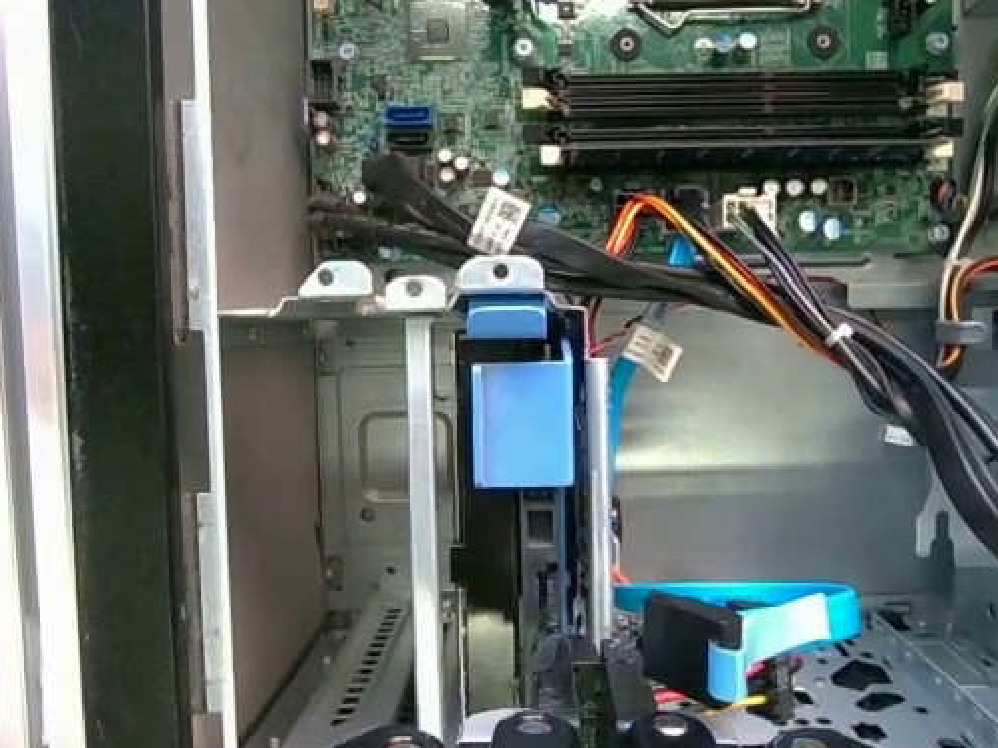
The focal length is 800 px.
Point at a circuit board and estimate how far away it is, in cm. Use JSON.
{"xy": [399, 13], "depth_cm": 30.0}
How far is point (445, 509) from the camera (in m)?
0.174
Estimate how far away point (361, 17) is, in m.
0.300
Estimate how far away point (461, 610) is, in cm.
17.3
